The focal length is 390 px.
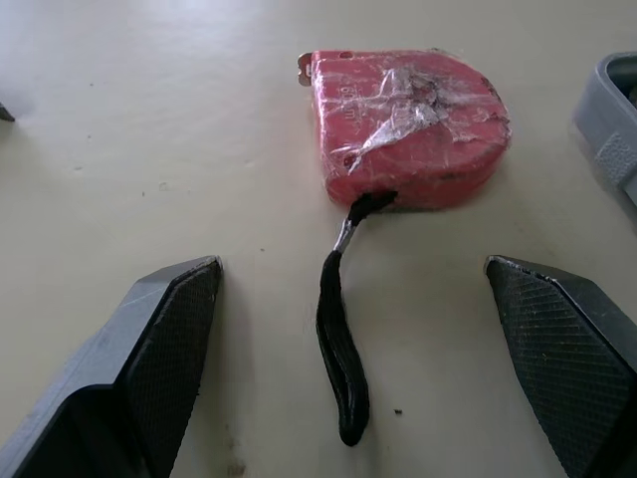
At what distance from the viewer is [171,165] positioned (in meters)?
0.125

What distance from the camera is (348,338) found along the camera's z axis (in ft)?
0.299

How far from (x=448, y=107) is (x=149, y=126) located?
0.319 ft

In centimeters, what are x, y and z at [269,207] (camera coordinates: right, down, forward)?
(-1.4, -0.9, 11.7)

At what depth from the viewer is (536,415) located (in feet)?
0.259

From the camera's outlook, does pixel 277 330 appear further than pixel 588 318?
Yes

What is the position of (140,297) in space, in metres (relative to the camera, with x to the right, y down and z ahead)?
(-0.032, 0.011, 0.073)

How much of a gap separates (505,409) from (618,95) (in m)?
0.095

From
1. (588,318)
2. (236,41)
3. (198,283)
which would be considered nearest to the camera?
(588,318)

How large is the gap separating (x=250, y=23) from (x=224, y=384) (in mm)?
147

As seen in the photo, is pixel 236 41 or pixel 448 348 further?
pixel 236 41

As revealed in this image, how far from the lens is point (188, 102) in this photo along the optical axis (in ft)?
0.462

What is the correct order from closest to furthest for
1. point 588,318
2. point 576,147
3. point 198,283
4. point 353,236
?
point 588,318 → point 198,283 → point 353,236 → point 576,147

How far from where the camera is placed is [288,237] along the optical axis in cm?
11.1

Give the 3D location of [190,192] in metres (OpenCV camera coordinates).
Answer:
(-0.038, -0.014, 0.119)

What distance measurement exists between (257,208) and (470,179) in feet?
0.199

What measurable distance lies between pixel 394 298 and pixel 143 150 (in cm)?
9.2

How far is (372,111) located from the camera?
113mm

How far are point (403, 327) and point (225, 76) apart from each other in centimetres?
11.3

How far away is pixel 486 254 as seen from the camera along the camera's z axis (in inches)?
4.30

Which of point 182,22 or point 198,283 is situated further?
point 182,22

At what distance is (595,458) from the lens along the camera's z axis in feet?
0.205

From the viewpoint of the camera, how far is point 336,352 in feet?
0.289
